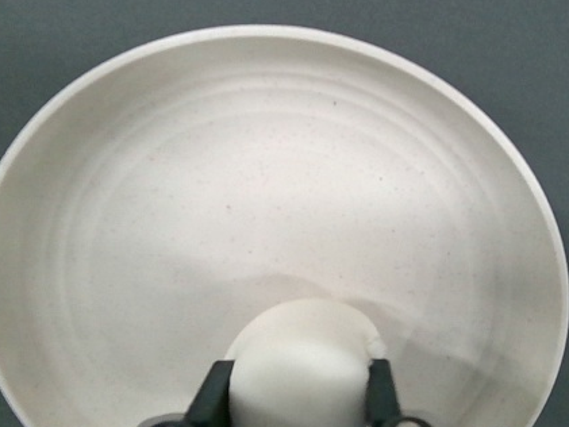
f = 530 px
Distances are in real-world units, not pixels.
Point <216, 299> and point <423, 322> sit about 7.8 centimeters from each other.
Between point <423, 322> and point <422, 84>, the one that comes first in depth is point <422, 84>.
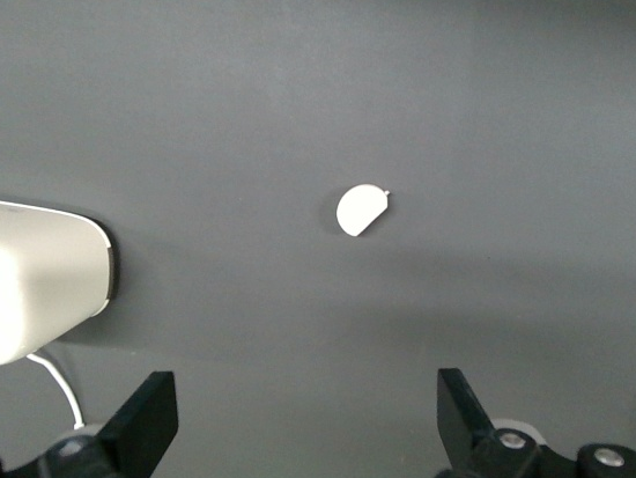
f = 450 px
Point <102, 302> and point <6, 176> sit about 20.2 centimeters from each other.
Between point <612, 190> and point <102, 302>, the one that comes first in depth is point <612, 190>.
